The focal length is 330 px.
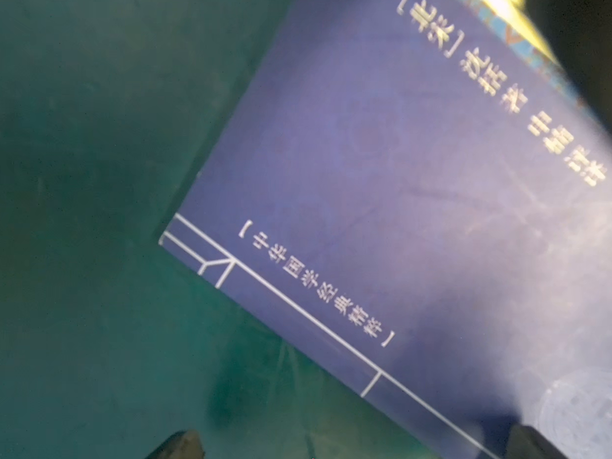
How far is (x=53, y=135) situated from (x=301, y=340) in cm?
8.6

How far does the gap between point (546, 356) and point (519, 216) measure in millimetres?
40

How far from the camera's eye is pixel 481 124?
0.077 m

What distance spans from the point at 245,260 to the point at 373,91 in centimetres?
5.4

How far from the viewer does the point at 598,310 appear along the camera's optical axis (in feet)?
0.262

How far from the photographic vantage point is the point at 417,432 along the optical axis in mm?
97

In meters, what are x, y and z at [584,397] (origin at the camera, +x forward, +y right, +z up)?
(0.086, 0.082, -0.046)

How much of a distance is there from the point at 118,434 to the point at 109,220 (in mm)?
64

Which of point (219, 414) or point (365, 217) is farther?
point (219, 414)

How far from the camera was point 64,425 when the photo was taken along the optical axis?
118 millimetres

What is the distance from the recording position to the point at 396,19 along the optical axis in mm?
77

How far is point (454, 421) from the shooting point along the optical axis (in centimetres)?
9.4

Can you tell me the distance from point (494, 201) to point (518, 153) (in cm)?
1.3

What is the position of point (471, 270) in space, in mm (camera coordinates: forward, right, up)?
(85, 46, -11)

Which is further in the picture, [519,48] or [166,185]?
[166,185]

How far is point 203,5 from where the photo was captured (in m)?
0.090

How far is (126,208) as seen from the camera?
10.2cm

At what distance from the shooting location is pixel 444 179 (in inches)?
3.20

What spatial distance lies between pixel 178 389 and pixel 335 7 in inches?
4.35

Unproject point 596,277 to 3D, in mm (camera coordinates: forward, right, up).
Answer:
(78, 79, -12)

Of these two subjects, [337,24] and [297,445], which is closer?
[337,24]
